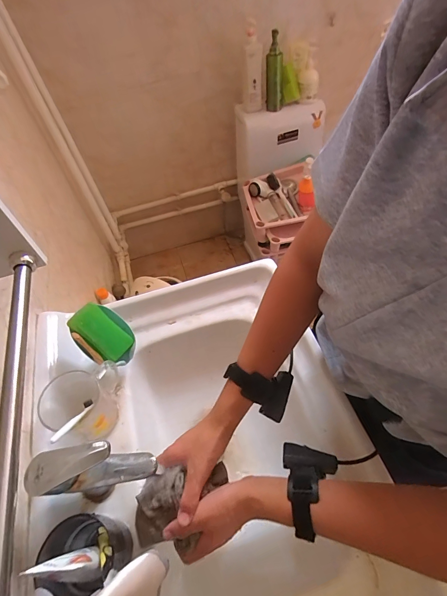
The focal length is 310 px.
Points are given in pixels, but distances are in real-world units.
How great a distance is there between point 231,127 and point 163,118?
29.9cm

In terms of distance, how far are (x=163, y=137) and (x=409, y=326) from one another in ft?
4.719

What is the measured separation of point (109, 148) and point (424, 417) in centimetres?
144.1

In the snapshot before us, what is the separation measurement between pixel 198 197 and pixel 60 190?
2.404ft

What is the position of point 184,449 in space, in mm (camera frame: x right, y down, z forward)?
(-52, 203, 418)

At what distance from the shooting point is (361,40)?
1325mm

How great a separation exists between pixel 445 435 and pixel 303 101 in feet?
4.184

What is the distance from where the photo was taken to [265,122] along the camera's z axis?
3.995 ft

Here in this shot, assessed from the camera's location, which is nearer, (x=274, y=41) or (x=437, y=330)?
(x=437, y=330)

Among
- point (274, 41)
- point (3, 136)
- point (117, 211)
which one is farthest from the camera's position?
point (117, 211)

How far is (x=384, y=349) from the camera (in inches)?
11.15

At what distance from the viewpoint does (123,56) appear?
1.113m

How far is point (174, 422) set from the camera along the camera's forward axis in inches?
24.07

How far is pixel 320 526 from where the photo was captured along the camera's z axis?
1.124 ft

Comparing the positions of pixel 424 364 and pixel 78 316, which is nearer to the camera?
pixel 424 364

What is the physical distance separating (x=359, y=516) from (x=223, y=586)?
239mm

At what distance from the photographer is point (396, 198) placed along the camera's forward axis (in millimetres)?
240

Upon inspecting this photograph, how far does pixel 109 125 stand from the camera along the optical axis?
1.279 metres

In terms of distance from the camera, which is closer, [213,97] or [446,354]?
[446,354]

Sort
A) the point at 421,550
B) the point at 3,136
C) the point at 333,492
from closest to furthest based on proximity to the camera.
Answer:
the point at 421,550, the point at 333,492, the point at 3,136

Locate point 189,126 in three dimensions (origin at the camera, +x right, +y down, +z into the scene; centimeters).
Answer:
(-15.3, -78.4, 142.0)

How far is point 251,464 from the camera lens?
57.0 centimetres

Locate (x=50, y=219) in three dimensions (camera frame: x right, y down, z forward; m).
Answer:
(-0.440, -0.198, 0.790)
